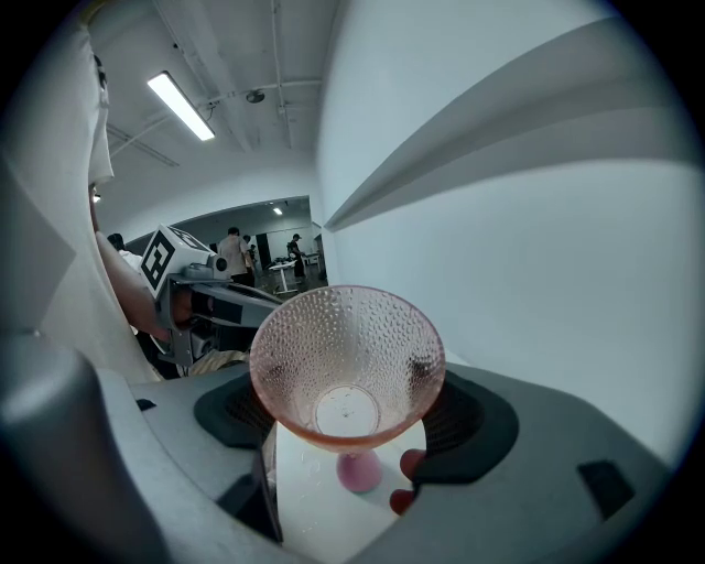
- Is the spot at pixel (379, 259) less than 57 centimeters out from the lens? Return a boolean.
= False
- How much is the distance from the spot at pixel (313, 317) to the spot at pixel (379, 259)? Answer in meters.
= 1.158
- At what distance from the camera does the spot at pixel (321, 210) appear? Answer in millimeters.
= 3260
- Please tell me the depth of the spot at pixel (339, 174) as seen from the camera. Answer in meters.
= 1.281
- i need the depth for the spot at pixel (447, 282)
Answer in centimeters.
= 57.7
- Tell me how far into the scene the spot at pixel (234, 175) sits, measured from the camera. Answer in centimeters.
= 257.5
